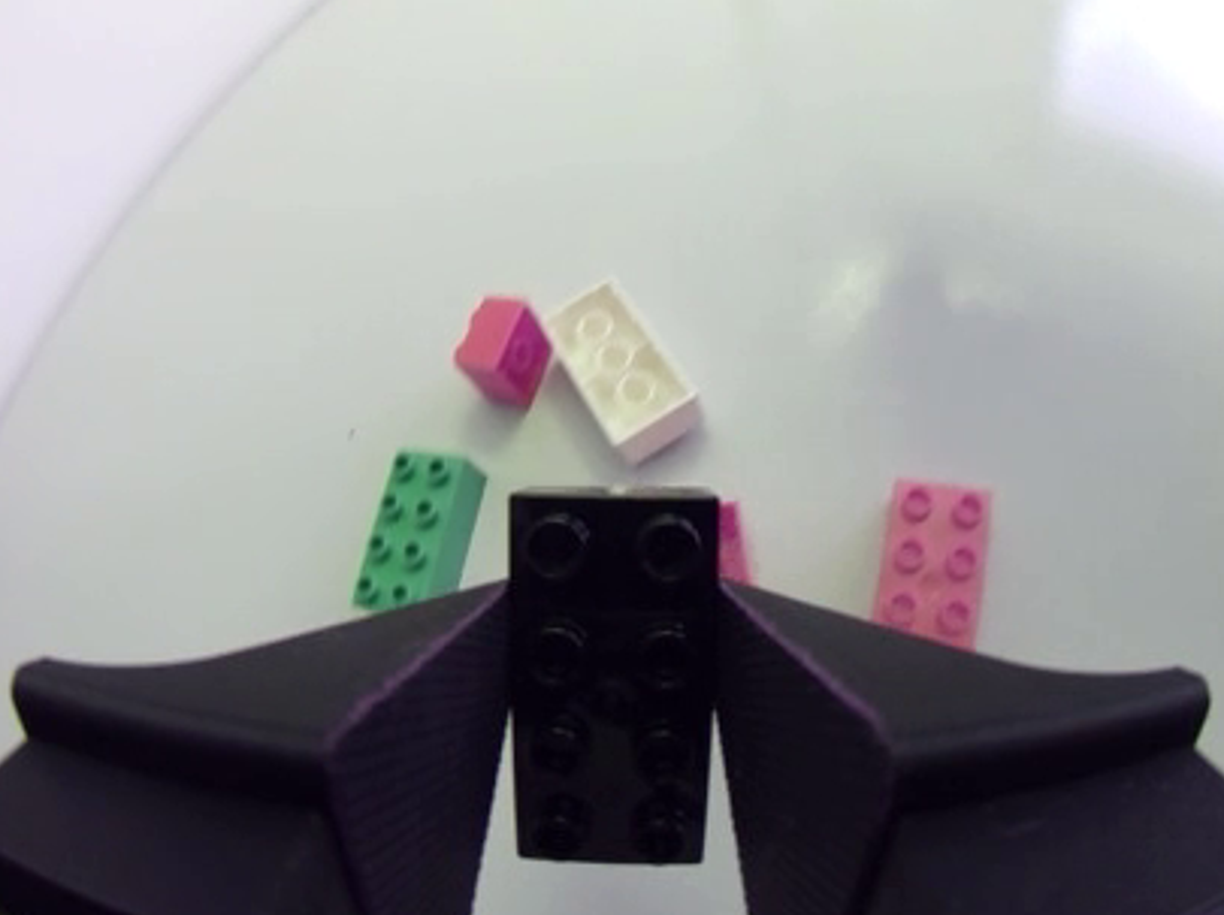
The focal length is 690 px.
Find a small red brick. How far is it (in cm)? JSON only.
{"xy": [503, 348], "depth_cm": 24.3}
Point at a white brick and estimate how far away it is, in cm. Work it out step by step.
Pixel: (624, 372)
Edges: (582, 398), (657, 348)
Size in pixels = sqrt((657 - 582)**2 + (398 - 348)**2) = 90 px
Physical size ~ 3.1 cm
Depth = focal length * physical size / size in pixels = 690 * 3.1 / 90 = 23.8 cm
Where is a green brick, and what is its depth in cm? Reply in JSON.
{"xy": [418, 529], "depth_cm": 23.2}
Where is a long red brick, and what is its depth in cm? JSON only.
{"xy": [938, 560], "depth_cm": 17.4}
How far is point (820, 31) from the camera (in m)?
0.321
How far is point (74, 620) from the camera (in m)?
0.303
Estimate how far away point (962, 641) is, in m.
0.161
